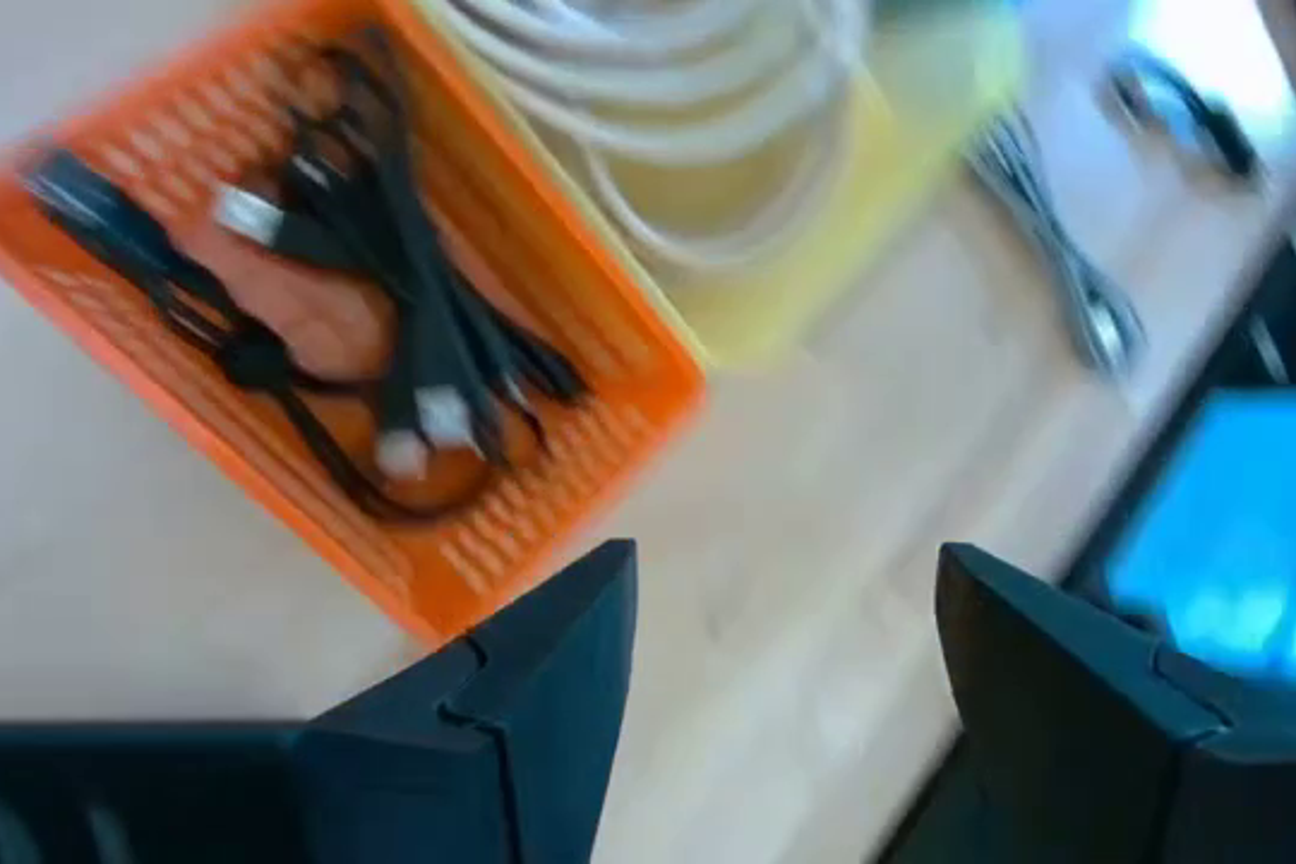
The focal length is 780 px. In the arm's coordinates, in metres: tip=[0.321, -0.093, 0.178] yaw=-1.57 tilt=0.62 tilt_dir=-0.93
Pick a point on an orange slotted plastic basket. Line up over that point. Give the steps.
Orange slotted plastic basket: pixel (428, 517)
Where the gripper would land: (509, 504)
Error right in the picture ≈ -0.021 m
Error up in the picture ≈ -0.004 m
Picture right, in the arm's axes = (cos(yaw), sin(yaw)) = (cos(-1.57), sin(-1.57)) = (0.001, -1.000)
Picture up, in the arm's axes = (-sin(yaw), cos(yaw)) = (1.000, 0.001)
Move = error right · picture right + error up · picture up = -0.021 · (0.001, -1.000) + (-0.004) · (1.000, 0.001) = (-0.004, 0.021) m
New position = tip + move = (0.321, -0.093) + (-0.004, 0.021) = (0.317, -0.072) m
Distance to move = √((-0.004)² + 0.021²) = 0.021 m
Lined up already (within 0.02 m)? 0.021 ≥ 0.02, so no
